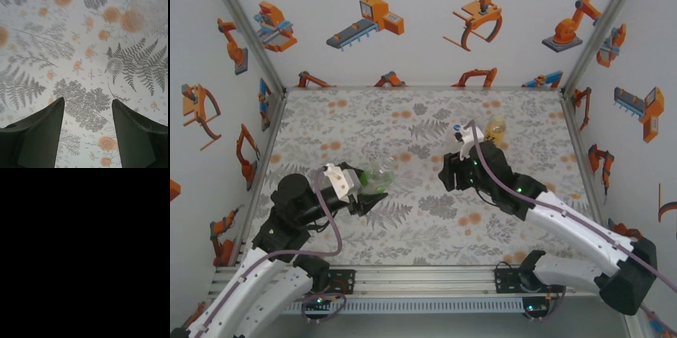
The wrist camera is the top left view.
To fit around the small pale cap @ x=114, y=66, the fingers should spread 3.1 cm.
In this image, the depth of the small pale cap @ x=114, y=66 is roughly 26.1 cm.
